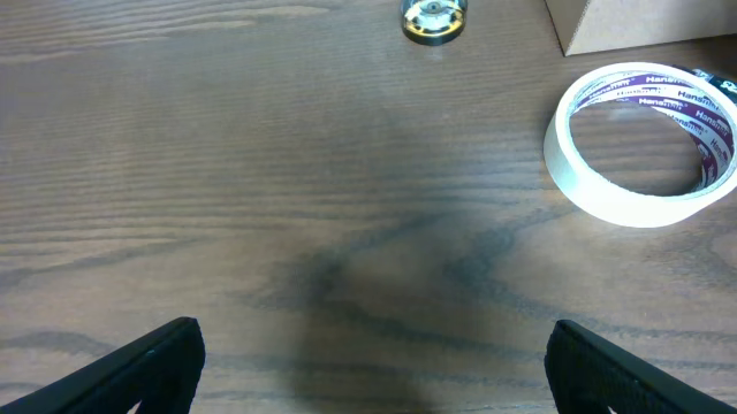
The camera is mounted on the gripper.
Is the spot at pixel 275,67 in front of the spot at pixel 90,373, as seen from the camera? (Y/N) N
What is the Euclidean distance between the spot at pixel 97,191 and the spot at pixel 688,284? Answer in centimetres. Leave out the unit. 35.2
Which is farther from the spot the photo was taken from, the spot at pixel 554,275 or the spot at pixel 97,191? spot at pixel 97,191
